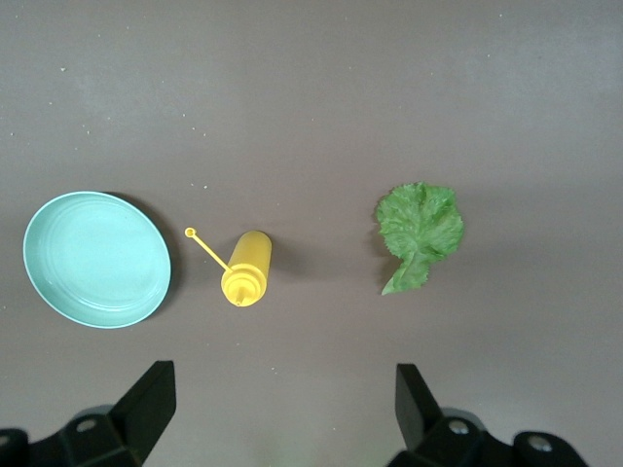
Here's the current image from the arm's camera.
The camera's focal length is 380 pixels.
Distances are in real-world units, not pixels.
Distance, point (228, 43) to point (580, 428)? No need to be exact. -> roughly 80 cm
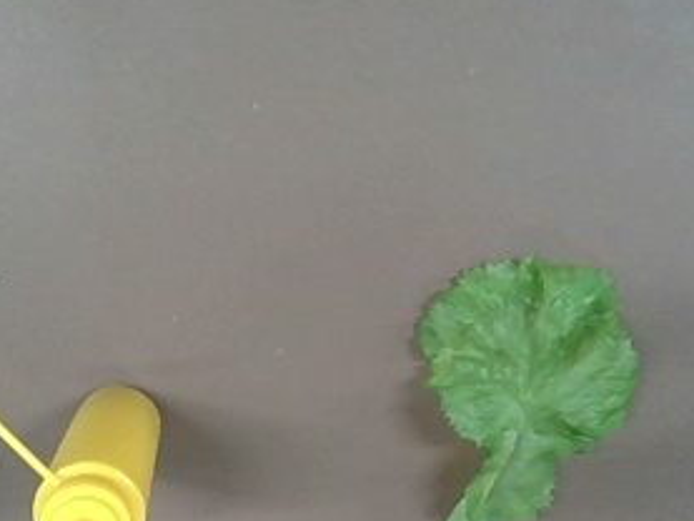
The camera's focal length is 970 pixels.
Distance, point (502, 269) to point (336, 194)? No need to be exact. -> roughly 10 cm
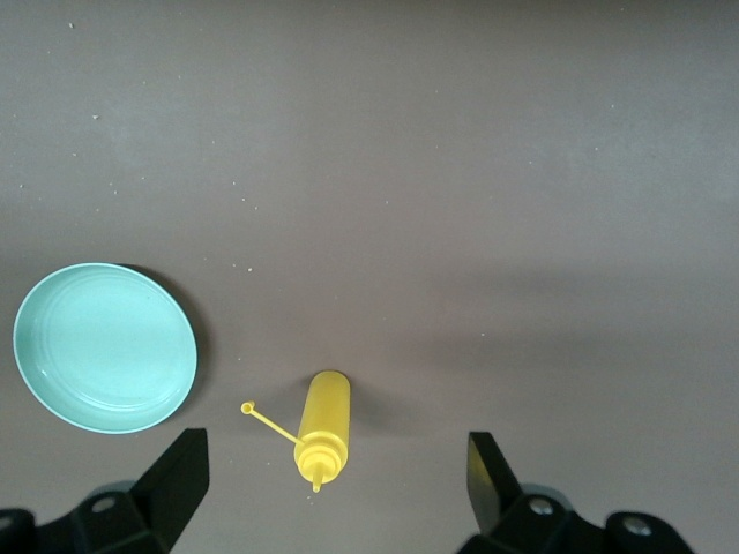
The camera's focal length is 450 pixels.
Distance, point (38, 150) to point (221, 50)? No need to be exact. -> roughly 22 cm
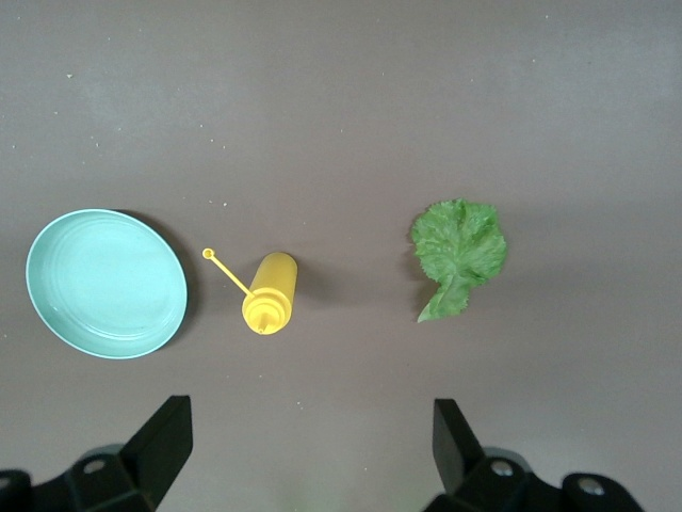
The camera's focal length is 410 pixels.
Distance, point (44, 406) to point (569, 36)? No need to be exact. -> roughly 84 cm
